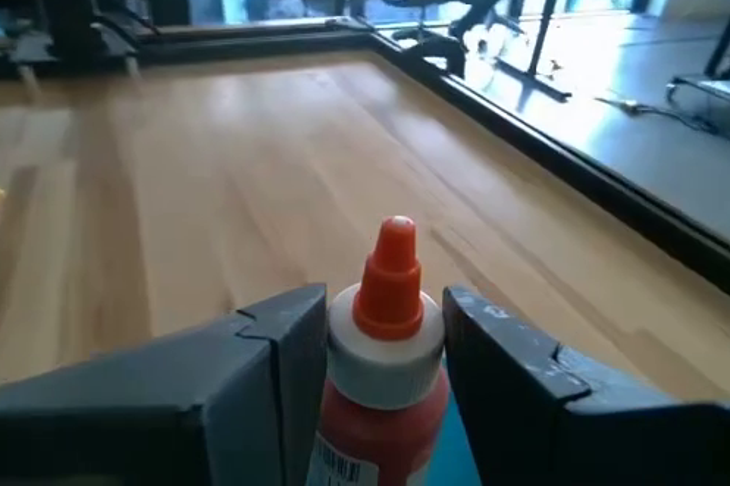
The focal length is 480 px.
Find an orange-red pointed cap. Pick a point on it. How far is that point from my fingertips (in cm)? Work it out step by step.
Where the fingertips would meet: pixel (392, 304), depth ≈ 10.9 cm
Orange-red pointed cap: pixel (387, 304), depth ≈ 10.0 cm
Ahead = object depth - fingertip depth = 10.0 - 10.9 = -0.9 cm
Right of the fingertips ≈ -0.2 cm
Down from the fingertips ≈ -0.1 cm
Straight-line distance = sqrt(ahead^2 + right^2 + down^2) = sqrt((-0.9)^2 + (-0.2)^2 + (-0.1)^2) = 0.9 cm
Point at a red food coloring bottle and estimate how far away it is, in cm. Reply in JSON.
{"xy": [387, 378], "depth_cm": 9.9}
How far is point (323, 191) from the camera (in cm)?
36.6
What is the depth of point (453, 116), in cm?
49.3
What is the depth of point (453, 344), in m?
0.10
